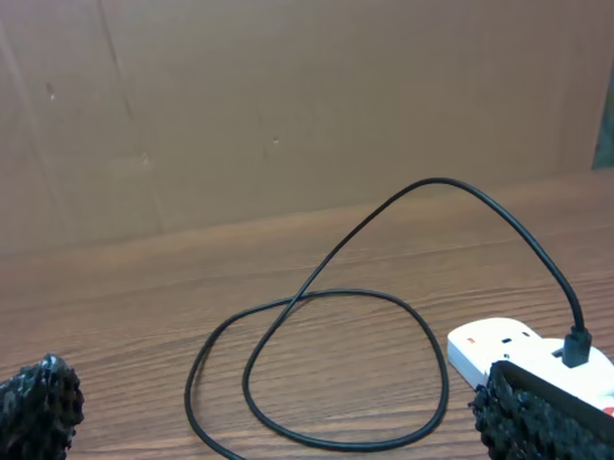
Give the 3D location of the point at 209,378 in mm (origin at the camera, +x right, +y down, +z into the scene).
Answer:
(-83, 126, 348)

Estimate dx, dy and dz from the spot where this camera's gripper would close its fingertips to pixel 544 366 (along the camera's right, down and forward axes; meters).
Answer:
(0.147, 0.047, 0.159)

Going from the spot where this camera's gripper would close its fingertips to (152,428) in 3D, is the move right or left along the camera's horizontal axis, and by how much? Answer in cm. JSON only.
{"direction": "left", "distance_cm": 11.2}

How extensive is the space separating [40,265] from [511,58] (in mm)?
726

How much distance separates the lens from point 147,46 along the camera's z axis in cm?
53.1

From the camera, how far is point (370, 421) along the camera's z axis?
296 millimetres

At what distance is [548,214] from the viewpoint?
21.31 inches

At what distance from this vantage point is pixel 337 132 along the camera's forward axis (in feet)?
1.962

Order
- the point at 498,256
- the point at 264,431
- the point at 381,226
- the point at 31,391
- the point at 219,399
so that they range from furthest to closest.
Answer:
the point at 381,226, the point at 498,256, the point at 219,399, the point at 264,431, the point at 31,391

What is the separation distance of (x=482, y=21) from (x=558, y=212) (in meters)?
0.269

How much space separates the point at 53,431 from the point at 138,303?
409 millimetres

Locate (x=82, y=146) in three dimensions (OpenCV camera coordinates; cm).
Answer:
(-32.2, -12.0, 57.5)

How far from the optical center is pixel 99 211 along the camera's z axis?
615 mm

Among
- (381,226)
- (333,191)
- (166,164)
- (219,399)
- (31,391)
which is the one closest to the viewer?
(31,391)

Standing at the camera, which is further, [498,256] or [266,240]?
[266,240]

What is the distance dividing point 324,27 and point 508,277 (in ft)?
1.242

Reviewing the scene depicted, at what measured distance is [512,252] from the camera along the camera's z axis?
472 mm

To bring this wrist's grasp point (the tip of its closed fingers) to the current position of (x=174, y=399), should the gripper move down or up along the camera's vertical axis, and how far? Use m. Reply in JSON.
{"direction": "down", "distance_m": 0.104}

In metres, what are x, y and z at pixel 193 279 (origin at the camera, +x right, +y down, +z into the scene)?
(-0.138, 0.060, 0.496)

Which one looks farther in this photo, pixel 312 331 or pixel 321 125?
pixel 321 125

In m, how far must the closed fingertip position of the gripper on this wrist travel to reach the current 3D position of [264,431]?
0.231

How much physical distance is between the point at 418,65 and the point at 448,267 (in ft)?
0.941

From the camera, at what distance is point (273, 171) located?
2.013ft

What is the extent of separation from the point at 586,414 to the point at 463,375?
27.1cm

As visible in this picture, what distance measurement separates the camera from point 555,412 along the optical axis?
0.243 feet

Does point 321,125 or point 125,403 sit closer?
point 125,403

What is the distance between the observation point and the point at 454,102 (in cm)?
59.6
